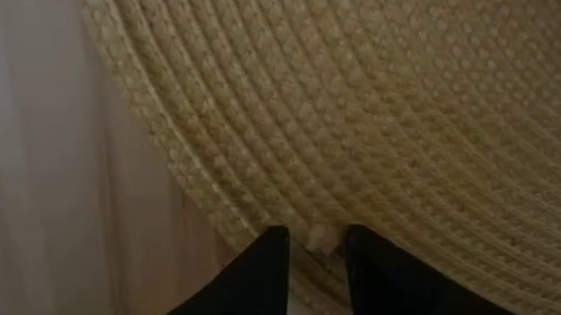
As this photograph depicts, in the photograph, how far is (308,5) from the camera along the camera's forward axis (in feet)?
0.309

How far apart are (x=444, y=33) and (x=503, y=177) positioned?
4.0cm

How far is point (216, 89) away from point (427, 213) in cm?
6.1

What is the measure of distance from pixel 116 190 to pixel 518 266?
0.107 metres

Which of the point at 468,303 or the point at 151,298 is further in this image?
the point at 151,298

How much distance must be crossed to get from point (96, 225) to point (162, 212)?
0.017 m

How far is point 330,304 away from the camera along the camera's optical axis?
4.21 inches

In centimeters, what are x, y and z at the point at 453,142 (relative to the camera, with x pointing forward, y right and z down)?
(10.1, 4.4, -0.4)

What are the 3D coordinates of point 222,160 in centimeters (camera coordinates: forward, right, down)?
(9.9, -1.4, 0.1)

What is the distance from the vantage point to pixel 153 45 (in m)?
0.093

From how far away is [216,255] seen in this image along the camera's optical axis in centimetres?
10.5

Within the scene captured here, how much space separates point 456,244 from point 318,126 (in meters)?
0.048

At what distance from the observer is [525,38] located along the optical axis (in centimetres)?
9.9

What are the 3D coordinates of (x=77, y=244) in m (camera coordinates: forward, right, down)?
(0.103, -0.052, 0.022)

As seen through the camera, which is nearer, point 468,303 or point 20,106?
point 468,303

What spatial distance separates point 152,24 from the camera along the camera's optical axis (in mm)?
93

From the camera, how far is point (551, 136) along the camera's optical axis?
0.104 meters

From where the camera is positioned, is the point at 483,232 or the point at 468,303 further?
the point at 483,232

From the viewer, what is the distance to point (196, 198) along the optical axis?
0.100 m

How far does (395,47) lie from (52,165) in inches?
3.44

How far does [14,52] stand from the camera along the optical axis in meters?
0.094
